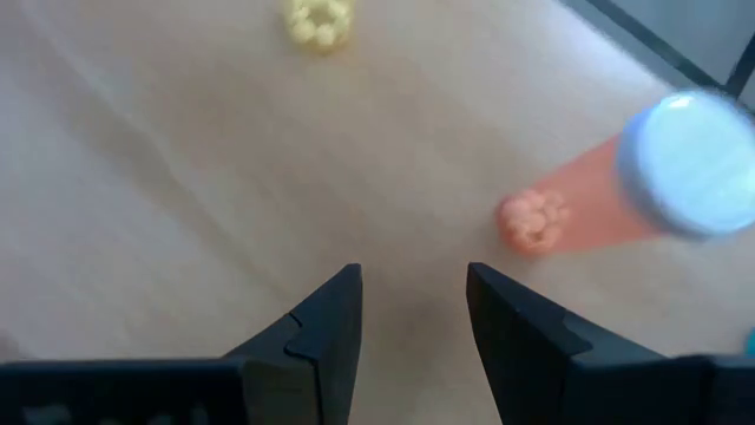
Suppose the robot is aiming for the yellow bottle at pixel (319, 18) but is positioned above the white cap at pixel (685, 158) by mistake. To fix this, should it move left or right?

left

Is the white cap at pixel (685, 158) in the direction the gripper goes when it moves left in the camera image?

no

